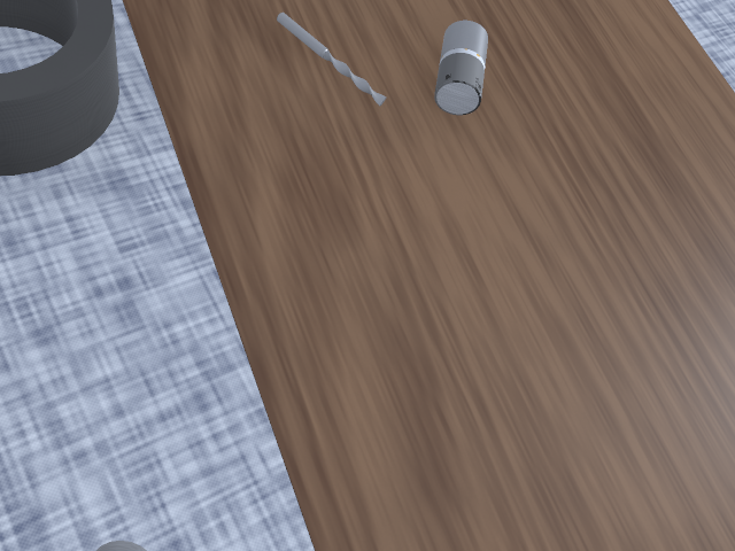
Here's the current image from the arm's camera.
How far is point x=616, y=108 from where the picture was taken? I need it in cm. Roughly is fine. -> It's about 45 cm away.
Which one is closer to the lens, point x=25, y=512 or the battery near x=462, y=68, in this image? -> Point x=25, y=512, it seems.
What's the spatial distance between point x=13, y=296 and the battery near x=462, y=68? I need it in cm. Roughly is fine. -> It comes to 25 cm.
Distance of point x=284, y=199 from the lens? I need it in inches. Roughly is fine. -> Point x=284, y=199 sits about 14 in away.
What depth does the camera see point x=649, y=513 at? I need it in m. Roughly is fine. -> Point x=649, y=513 sits about 0.33 m away.
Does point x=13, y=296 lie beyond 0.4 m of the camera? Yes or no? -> no
